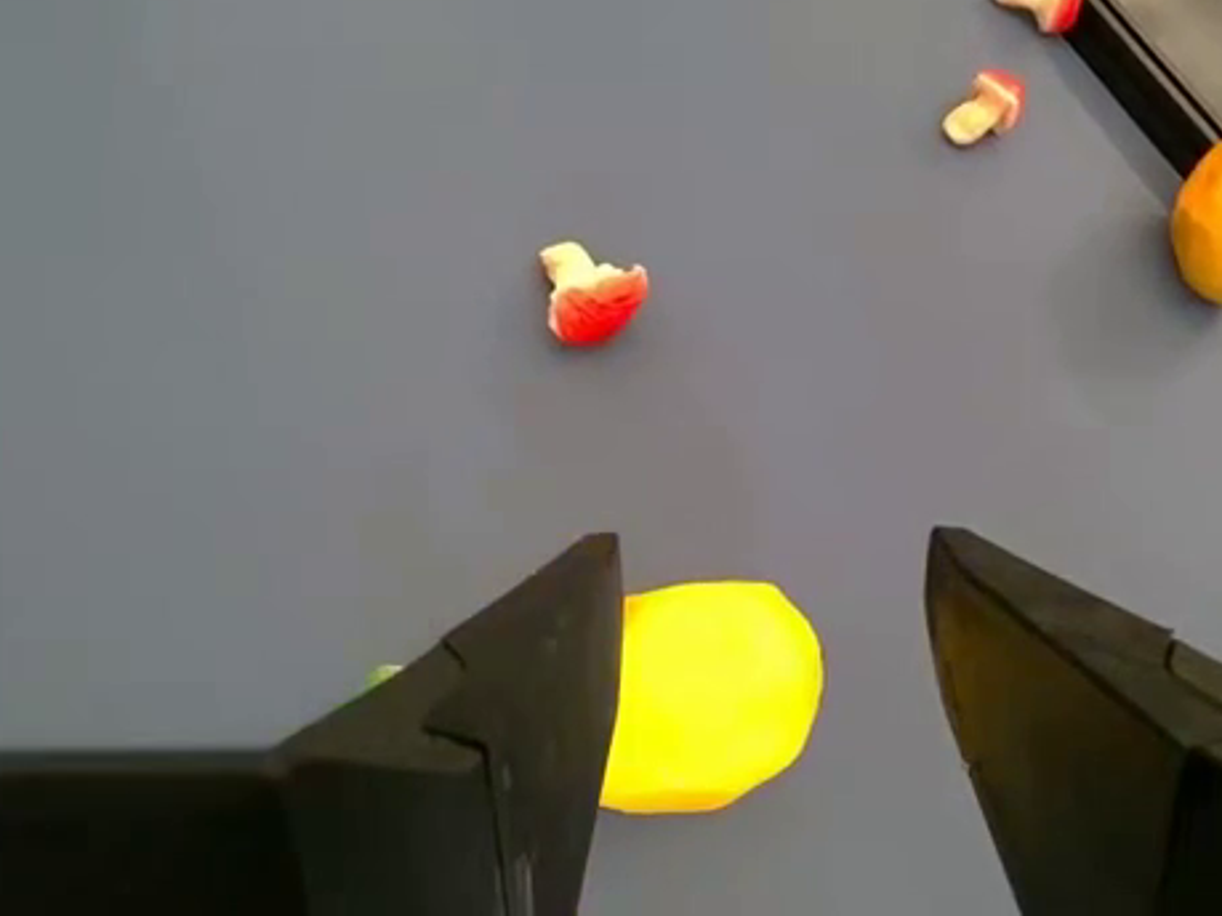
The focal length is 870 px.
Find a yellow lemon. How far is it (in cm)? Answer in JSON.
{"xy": [722, 672], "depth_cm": 18.4}
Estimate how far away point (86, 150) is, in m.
0.241
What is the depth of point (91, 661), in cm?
18.9
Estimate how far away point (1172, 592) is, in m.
0.284
